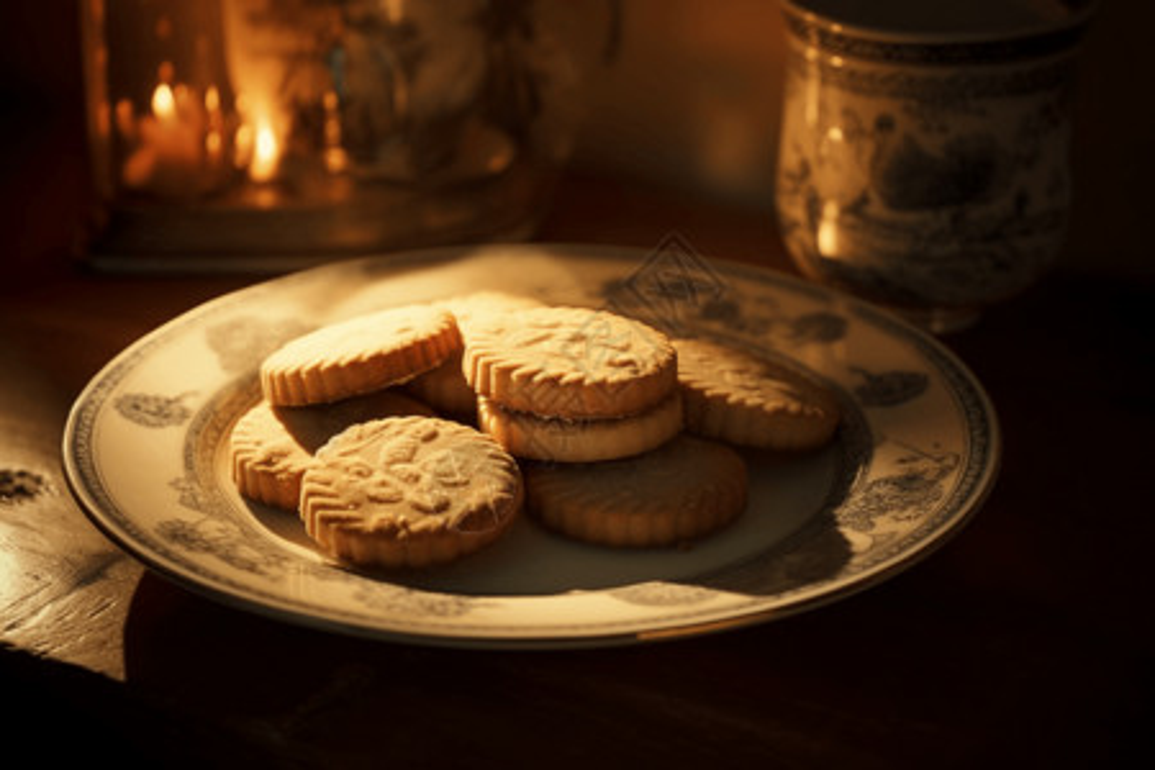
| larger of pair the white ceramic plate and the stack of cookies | The white ceramic plate. |
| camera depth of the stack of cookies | 57.8 centimeters. |
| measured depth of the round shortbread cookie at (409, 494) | 55.0 centimeters. |
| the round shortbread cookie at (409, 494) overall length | 5.3 centimeters. |
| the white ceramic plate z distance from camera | 55.5 centimeters. |
